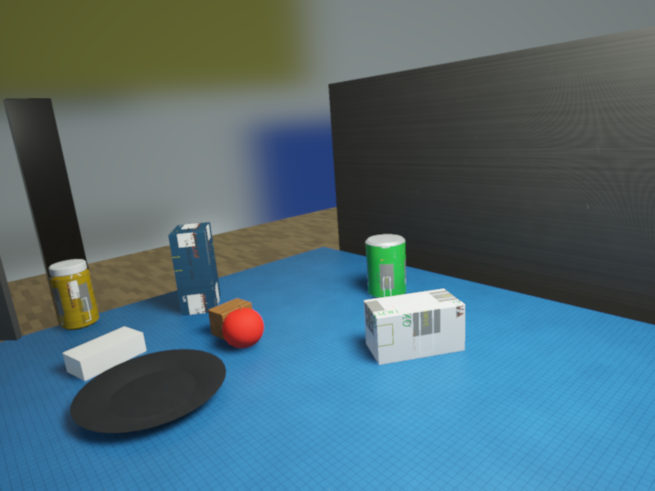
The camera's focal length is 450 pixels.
[request] Does the box @ (195, 268) or the plate @ (147, 390) sit farther from the camera?
[reply] The box
[request] distance from camera to the jar @ (74, 295)? Say it as you would aloud.
[reply] Seventy-nine centimetres
[request] Give me the depth of the block @ (104, 353). Say it as you would aloud.
[reply] Sixty-five centimetres
[request] how far away is point (119, 398) from the camera in this shot
Say it as you would aloud.
[reply] Fifty-eight centimetres
[request] I'm trying to figure out if point (225, 284) or point (209, 273) is closer to the camera. Which?
[reply] Point (209, 273)
